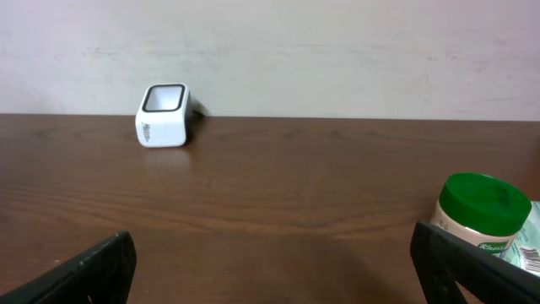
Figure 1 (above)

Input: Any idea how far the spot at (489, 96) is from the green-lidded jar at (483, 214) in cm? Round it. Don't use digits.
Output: Forty-seven centimetres.
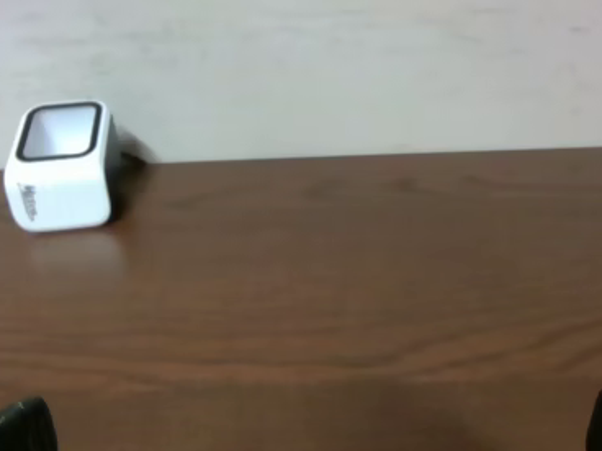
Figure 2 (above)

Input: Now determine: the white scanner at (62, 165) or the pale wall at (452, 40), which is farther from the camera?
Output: The pale wall.
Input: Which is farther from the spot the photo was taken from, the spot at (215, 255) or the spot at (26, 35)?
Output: The spot at (26, 35).
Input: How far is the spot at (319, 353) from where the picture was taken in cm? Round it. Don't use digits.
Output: Thirty-four centimetres.
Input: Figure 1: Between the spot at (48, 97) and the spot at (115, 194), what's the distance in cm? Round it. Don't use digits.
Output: Forty-four centimetres.
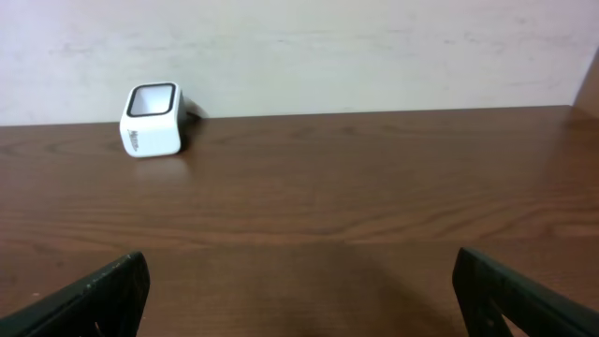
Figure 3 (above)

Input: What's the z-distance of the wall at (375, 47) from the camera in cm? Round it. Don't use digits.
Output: Fifty-five centimetres.
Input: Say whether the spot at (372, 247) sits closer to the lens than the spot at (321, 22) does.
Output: Yep.
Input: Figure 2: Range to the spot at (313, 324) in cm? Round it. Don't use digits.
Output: Thirty-seven centimetres.
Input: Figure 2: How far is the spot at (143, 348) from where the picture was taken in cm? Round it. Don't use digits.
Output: Thirty-five centimetres.
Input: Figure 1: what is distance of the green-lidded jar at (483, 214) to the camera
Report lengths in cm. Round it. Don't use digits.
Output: Twenty-three centimetres.
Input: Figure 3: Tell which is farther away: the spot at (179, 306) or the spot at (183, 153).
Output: The spot at (183, 153).
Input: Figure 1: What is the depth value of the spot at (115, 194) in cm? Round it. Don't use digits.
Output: Thirty-nine centimetres.
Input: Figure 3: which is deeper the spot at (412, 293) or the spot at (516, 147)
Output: The spot at (516, 147).
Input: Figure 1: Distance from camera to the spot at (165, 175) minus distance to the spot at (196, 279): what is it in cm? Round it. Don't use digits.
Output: Sixteen centimetres.
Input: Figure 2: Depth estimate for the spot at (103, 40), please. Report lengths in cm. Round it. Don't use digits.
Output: Fifty-six centimetres.
